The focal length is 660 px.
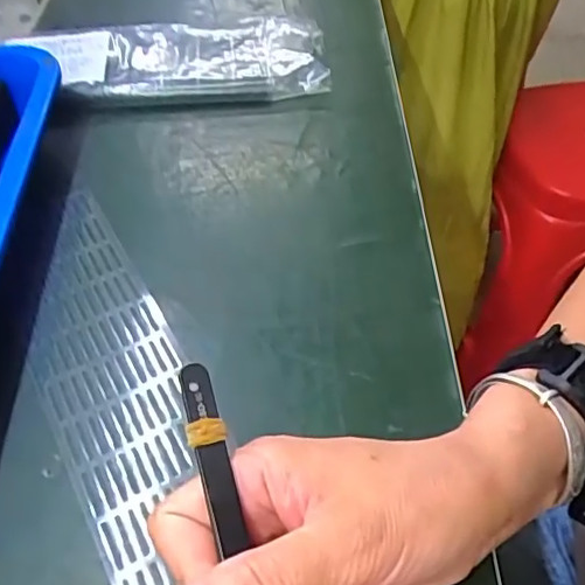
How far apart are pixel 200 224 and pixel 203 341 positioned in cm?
8.1

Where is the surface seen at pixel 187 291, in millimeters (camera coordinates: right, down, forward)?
(-57, -1, 358)

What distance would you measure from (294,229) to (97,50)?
0.746 feet

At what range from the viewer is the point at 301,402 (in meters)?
0.319

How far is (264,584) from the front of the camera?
19.3 centimetres

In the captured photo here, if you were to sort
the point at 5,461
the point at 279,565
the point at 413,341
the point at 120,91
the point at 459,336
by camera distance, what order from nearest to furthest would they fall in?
1. the point at 279,565
2. the point at 5,461
3. the point at 413,341
4. the point at 120,91
5. the point at 459,336

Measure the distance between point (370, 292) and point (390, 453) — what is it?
0.467 feet

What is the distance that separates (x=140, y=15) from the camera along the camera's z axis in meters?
0.868

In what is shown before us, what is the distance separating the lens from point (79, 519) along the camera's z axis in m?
0.279

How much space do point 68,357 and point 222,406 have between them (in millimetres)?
86

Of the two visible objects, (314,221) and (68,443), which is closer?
(68,443)

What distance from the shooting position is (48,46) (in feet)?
1.625

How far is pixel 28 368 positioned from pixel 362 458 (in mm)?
190

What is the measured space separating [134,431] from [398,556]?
0.147m

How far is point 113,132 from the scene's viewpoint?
1.490ft

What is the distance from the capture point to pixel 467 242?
34.35 inches

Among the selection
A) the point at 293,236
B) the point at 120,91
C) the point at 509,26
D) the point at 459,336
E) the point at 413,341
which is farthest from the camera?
the point at 459,336

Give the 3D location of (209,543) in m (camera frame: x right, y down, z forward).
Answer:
(-0.027, 0.081, 0.214)

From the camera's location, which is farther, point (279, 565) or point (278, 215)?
point (278, 215)

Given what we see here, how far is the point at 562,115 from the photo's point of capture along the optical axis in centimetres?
102.8

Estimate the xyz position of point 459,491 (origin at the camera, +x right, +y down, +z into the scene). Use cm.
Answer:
(5.5, 6.6, 22.0)

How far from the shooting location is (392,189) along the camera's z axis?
41.2 cm

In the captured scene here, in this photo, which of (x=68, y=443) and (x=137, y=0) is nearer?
(x=68, y=443)
